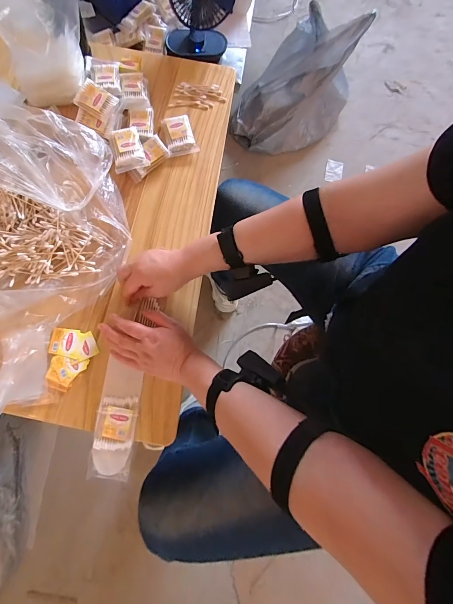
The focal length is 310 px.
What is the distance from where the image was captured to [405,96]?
129.6 centimetres

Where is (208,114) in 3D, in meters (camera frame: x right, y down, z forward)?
(-0.040, -0.405, 0.599)

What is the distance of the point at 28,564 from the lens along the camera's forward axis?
0.820 meters

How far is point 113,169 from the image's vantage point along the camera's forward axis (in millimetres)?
524

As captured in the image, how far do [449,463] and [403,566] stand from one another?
0.218 feet

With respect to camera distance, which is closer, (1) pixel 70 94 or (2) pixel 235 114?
(1) pixel 70 94

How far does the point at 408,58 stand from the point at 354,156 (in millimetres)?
624

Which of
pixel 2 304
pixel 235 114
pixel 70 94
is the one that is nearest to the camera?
pixel 2 304

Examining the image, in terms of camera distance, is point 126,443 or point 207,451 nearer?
point 126,443

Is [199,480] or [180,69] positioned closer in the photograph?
[199,480]

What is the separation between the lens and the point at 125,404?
19.48 inches

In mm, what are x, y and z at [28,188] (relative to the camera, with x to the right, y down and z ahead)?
(-317, -180, 420)

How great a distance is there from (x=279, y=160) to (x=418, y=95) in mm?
694

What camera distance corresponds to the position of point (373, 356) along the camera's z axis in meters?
0.569

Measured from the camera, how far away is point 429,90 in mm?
1308

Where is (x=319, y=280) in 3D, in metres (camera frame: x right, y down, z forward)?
(0.161, -0.047, 0.595)

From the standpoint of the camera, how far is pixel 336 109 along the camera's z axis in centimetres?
118.7

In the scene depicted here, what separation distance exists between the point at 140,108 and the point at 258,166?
2.229ft

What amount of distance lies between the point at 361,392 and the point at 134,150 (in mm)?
566

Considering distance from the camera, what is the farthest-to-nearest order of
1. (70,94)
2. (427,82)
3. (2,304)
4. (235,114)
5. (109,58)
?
(427,82) → (235,114) → (109,58) → (70,94) → (2,304)

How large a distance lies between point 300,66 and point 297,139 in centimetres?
25.2

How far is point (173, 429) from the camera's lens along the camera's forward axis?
515 millimetres

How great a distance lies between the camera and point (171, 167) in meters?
0.566
